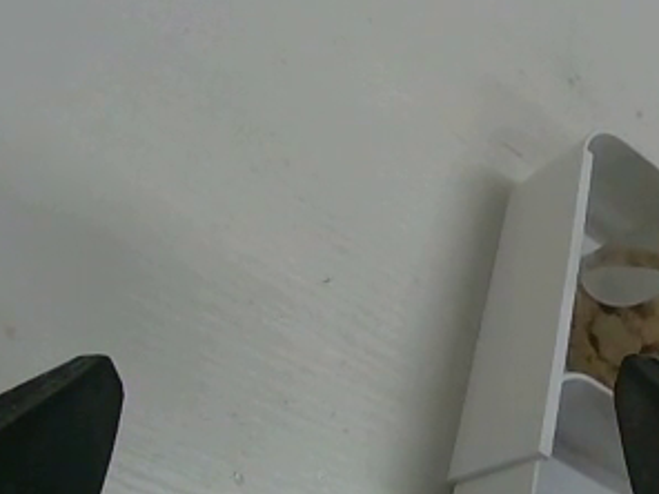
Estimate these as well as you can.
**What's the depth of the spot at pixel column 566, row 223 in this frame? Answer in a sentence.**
The spot at pixel column 566, row 223 appears at a camera distance of 279 mm.

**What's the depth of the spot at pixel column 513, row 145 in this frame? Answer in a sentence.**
The spot at pixel column 513, row 145 appears at a camera distance of 343 mm.

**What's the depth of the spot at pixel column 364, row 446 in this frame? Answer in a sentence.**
The spot at pixel column 364, row 446 appears at a camera distance of 250 mm.

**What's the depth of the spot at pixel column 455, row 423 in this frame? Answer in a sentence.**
The spot at pixel column 455, row 423 appears at a camera distance of 271 mm.

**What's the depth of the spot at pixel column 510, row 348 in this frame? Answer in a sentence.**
The spot at pixel column 510, row 348 appears at a camera distance of 267 mm.

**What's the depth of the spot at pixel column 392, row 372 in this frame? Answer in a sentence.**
The spot at pixel column 392, row 372 appears at a camera distance of 266 mm.

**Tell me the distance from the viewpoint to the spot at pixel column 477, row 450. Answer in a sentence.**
The camera is separated from the spot at pixel column 477, row 450 by 253 mm.

